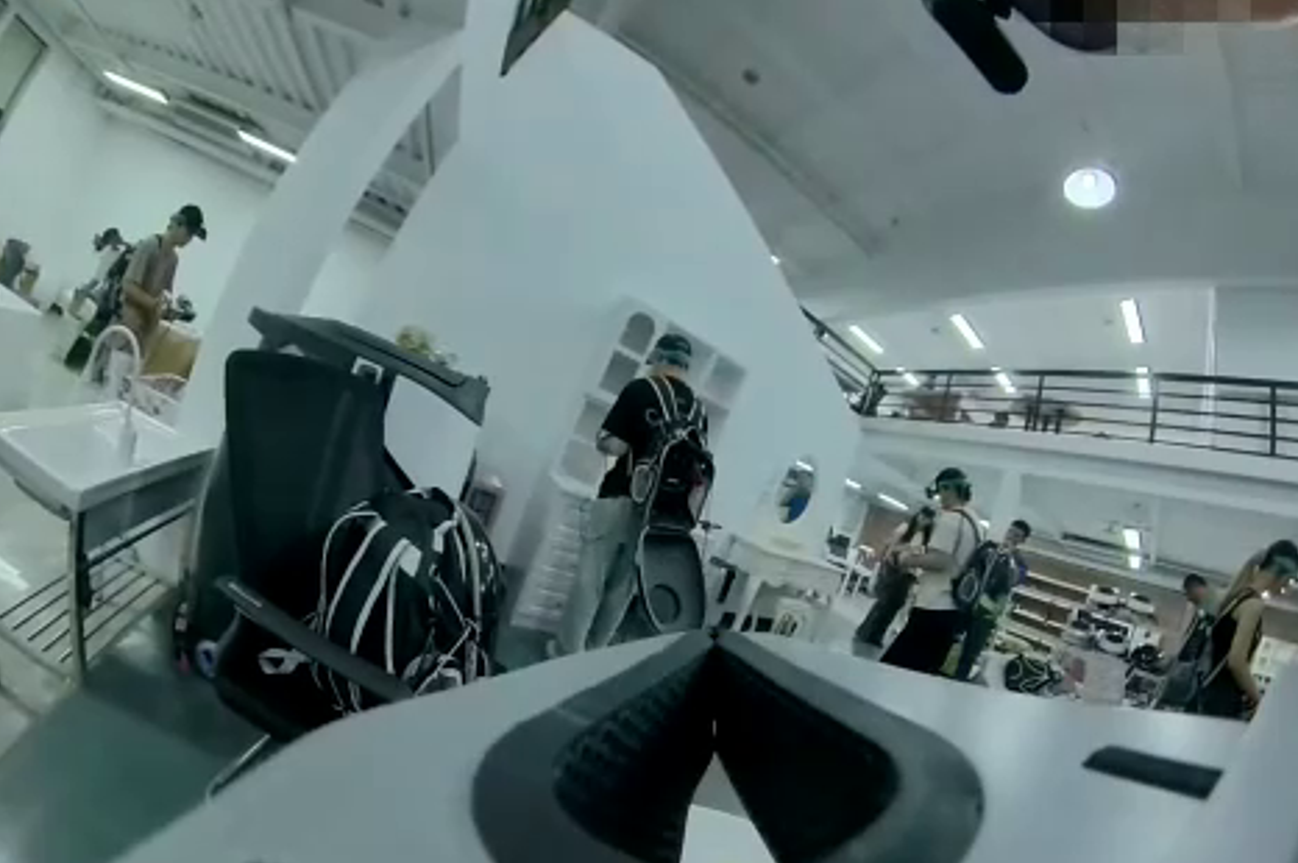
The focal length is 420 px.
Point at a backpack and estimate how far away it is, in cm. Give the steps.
Location: (672, 477)
Endpoints: (662, 521), (683, 406)
Span in pixels = √((683 - 662)² + (521 - 406)²) = 117 px
Physical span ≈ 47.6 cm
Depth = focal length · physical span / span in pixels = 420 · 47.6 / 117 = 170.9 cm
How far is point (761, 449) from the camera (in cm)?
318.0
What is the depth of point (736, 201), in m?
2.911
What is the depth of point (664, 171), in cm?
259.1
